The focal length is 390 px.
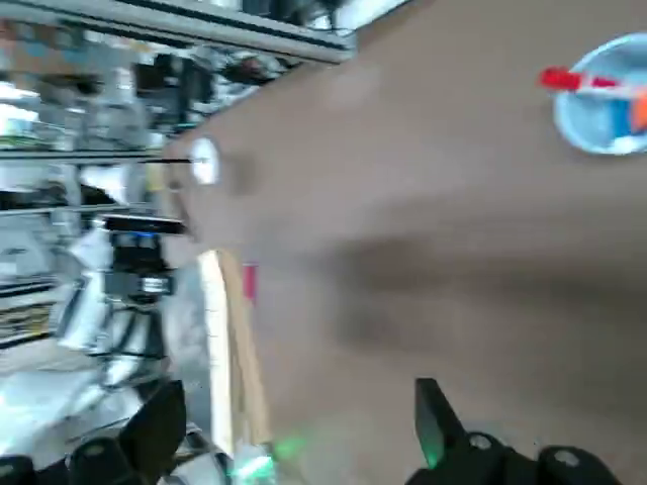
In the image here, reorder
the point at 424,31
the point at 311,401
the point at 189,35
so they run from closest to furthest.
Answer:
the point at 189,35 < the point at 424,31 < the point at 311,401

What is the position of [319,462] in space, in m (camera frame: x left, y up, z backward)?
(0.012, -0.511, -0.910)

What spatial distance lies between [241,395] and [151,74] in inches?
50.23

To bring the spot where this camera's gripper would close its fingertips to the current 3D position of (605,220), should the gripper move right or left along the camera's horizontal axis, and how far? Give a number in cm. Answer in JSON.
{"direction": "right", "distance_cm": 30.7}

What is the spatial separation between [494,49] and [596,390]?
0.421 metres

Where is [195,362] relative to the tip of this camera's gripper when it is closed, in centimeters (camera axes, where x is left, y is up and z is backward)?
(11.9, -6.2, -23.1)

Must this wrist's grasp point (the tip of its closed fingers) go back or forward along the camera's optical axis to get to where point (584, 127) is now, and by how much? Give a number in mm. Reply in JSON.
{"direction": "forward", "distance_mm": 199}

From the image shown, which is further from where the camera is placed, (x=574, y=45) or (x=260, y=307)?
(x=260, y=307)

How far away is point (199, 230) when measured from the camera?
4.304 feet

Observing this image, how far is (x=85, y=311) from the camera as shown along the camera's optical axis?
0.646 m

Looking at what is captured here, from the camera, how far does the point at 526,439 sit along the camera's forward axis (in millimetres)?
512

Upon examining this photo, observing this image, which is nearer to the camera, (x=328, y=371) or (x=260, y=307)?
(x=328, y=371)

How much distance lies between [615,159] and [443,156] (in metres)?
0.207

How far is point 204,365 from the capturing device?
363 mm

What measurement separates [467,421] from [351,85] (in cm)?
57.5

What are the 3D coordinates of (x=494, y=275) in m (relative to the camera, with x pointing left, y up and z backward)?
(-0.225, -0.041, -0.517)

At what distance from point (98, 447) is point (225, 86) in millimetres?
1074

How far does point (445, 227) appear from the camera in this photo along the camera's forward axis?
568 millimetres

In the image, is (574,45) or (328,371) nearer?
(574,45)

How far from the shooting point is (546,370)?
480 millimetres

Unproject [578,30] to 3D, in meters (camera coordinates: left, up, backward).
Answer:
(-0.268, 0.226, -0.410)

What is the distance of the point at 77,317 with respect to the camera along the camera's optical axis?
0.651 meters

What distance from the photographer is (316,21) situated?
0.695 metres

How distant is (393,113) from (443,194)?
15.6 centimetres

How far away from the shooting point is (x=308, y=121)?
782mm

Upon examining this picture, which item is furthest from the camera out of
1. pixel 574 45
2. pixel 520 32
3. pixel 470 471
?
pixel 520 32

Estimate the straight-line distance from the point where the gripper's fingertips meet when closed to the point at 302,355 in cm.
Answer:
77.9
